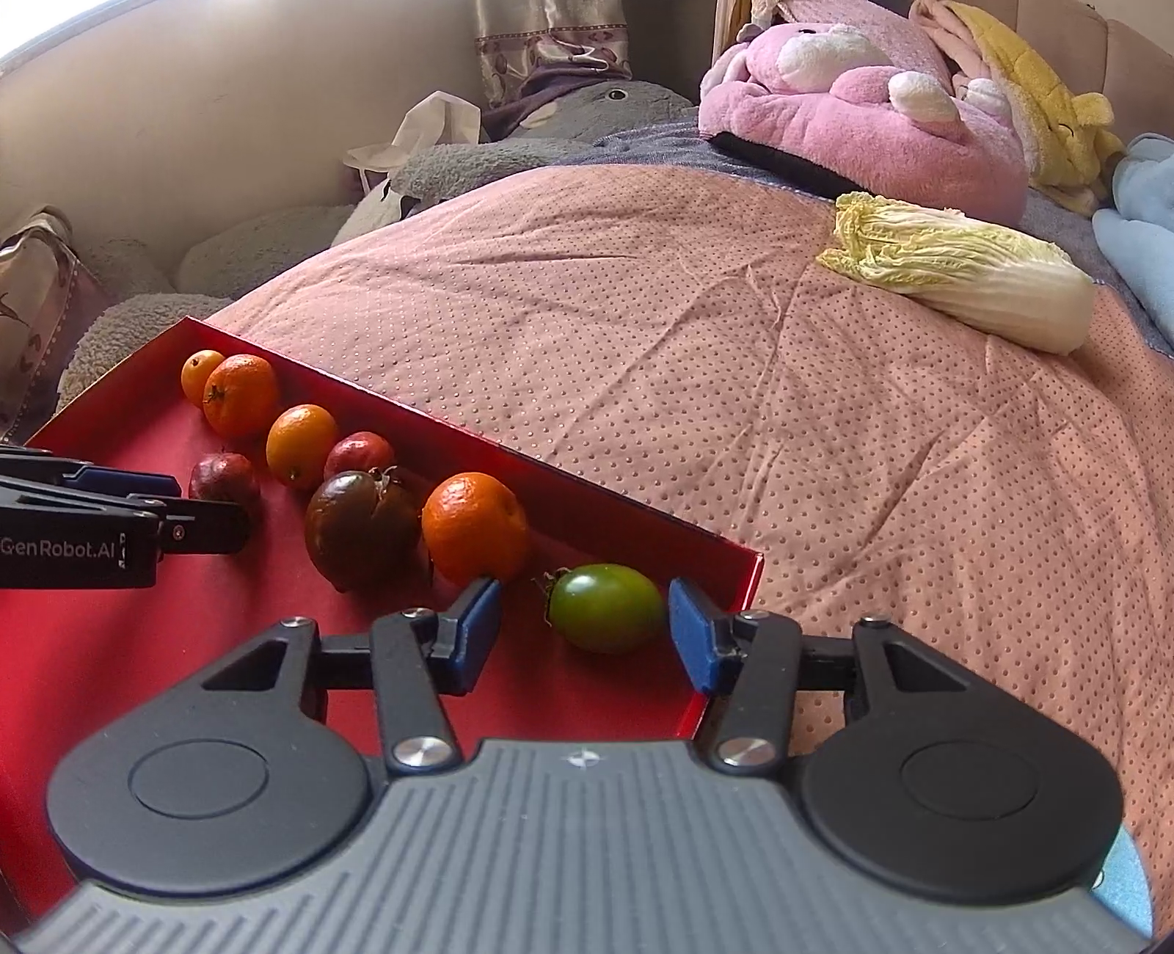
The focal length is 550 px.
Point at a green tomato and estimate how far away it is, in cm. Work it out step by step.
Location: (605, 607)
Edges: (606, 563), (606, 652)
Size in the image = 652 - 563 = 89 px
True size ≈ 2.7 cm
Distance from the camera = focal length × true size / size in the image = 550 × 2.7 / 89 = 16.7 cm
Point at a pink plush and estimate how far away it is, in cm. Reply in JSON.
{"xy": [817, 94], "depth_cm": 42.5}
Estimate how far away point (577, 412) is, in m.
0.25
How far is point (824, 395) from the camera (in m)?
0.25
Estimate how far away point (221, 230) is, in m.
0.91
